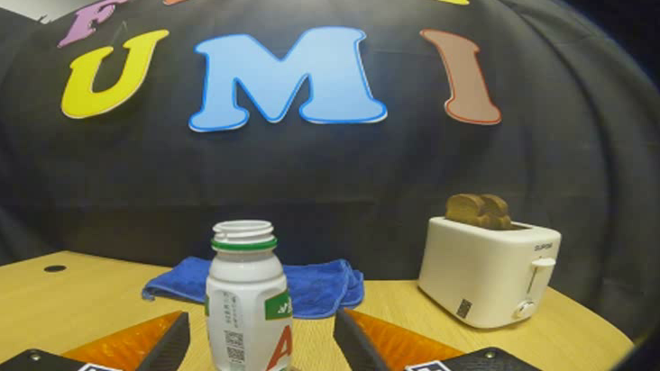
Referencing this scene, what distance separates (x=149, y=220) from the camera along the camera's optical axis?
0.539 meters

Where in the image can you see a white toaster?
(489, 269)

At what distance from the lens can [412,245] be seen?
1.775 feet

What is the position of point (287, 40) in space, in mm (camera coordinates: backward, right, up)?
(-541, -64, 341)

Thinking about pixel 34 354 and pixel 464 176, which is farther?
pixel 464 176

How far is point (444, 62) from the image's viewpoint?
21.82 inches

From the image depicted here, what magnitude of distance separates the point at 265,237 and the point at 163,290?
33.2 cm

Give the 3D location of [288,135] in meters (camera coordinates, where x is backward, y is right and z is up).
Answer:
(-0.533, -0.070, 0.105)

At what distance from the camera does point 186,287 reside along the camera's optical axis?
397mm

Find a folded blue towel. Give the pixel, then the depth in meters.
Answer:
(325, 284), 0.449 meters

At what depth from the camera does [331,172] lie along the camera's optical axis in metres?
0.536

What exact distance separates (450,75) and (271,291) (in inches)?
23.35

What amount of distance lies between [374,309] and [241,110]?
0.449 m

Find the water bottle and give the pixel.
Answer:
(249, 309)

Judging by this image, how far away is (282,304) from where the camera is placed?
0.186m

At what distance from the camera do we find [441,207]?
1.757ft

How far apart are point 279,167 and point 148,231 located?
1.070ft

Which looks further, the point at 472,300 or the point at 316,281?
the point at 316,281

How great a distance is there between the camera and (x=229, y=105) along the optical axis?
528mm

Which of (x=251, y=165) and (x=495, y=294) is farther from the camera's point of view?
(x=251, y=165)
